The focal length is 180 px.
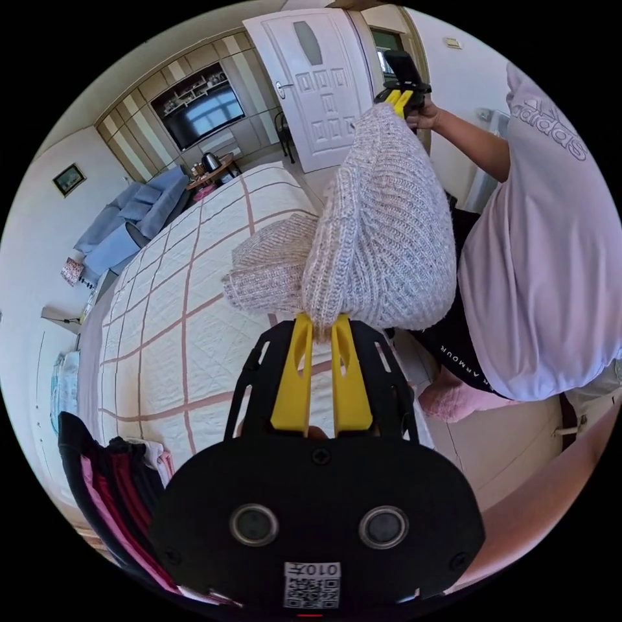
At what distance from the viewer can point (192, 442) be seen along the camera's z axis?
22.6cm

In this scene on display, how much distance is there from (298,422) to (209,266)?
0.425 m

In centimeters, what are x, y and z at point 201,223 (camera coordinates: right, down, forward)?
(-37.9, -32.1, 50.4)

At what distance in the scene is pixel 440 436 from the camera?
1.898ft

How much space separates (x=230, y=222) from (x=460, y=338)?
605 mm

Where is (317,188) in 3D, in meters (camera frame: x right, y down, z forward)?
(0.048, -1.287, 1.560)

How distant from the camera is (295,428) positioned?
61 millimetres

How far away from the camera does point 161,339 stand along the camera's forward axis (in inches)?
13.53

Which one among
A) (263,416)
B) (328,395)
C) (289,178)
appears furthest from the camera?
(289,178)

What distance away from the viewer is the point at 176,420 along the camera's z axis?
250 mm

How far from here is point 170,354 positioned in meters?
0.316

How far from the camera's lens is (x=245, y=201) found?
466mm

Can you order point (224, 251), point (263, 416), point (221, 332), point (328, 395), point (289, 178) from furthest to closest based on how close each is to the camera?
point (289, 178), point (224, 251), point (221, 332), point (328, 395), point (263, 416)

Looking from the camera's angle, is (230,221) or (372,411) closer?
(372,411)

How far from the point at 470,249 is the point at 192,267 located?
0.614 m

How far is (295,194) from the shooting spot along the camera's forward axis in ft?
1.360

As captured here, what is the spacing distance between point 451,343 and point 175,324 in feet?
1.912

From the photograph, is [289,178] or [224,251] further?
[289,178]

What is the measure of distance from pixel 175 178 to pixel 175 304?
11.459 feet

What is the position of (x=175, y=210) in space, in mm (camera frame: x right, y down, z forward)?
(-1865, -1443, 1784)

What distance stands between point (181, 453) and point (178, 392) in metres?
0.116

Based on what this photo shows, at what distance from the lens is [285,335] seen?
10.2 centimetres

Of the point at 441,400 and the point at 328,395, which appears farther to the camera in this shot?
the point at 441,400
